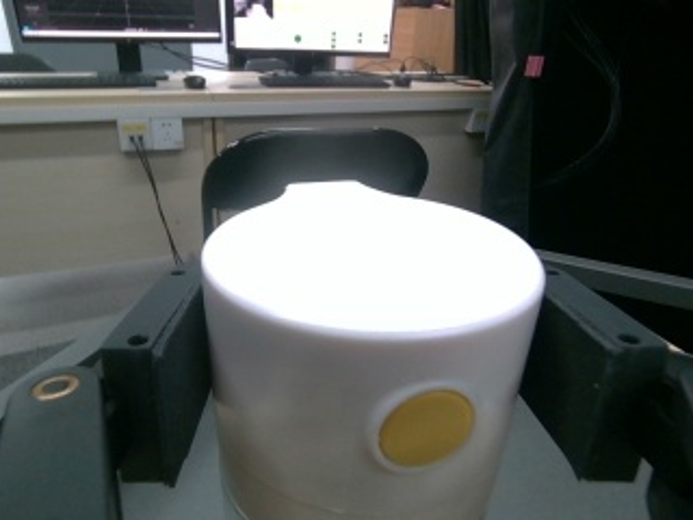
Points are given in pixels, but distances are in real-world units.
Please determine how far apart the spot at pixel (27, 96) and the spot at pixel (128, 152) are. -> 27.5 centimetres
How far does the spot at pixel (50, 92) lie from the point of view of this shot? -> 121.3 centimetres
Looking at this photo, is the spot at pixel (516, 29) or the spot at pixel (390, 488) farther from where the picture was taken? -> The spot at pixel (516, 29)
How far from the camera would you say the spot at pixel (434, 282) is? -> 7.6 centimetres
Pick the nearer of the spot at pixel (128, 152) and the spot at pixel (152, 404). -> The spot at pixel (152, 404)
